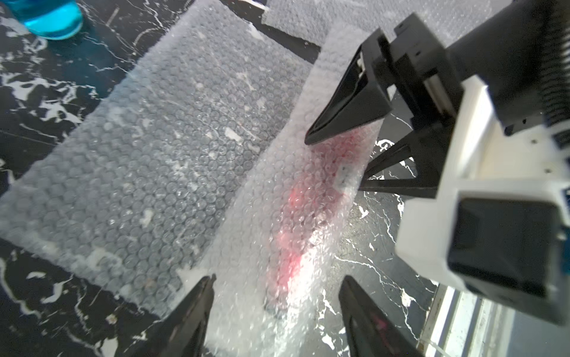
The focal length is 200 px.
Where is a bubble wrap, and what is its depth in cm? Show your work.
Pixel: (115, 208)
Edges: (95, 109), (233, 195)
Span in the image = sqrt((233 - 95)^2 + (195 - 109)^2) = 163 px
Real span: about 16.0 cm
Distance from the camera = focal length * real span / span in the image = 200 * 16.0 / 163 = 19.6 cm
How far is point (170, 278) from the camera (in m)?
0.18
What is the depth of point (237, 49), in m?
0.25
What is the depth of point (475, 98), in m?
0.09
